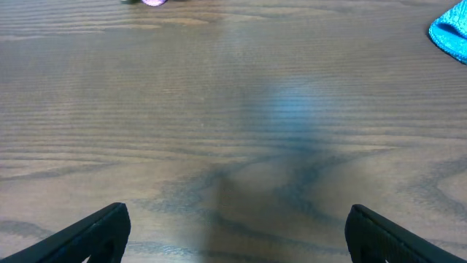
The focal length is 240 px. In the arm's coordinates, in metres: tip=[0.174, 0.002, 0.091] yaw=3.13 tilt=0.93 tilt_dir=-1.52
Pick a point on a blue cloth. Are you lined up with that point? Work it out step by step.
Blue cloth: at (448, 28)
Going straight down, the gripper lands at: (243, 234)
Gap right in the picture ≈ 0.223 m
Gap up in the picture ≈ 0.203 m
Picture right, in the arm's axes = (cos(yaw), sin(yaw)) = (cos(3.13), sin(3.13)) = (-1.000, 0.012)
Picture up, in the arm's axes = (-sin(yaw), cos(yaw)) = (-0.012, -1.000)
Move = gap right × picture right + gap up × picture up = 0.223 × (-1.000, 0.012) + 0.203 × (-0.012, -1.000) = (-0.225, -0.200) m
Target = tip + move = (0.174, 0.002) + (-0.225, -0.200) = (-0.051, -0.198) m
Distance to move = √((-0.225)² + (-0.200)²) = 0.301 m
Lined up (within 0.02 m)? 0.301 ≥ 0.02, so no
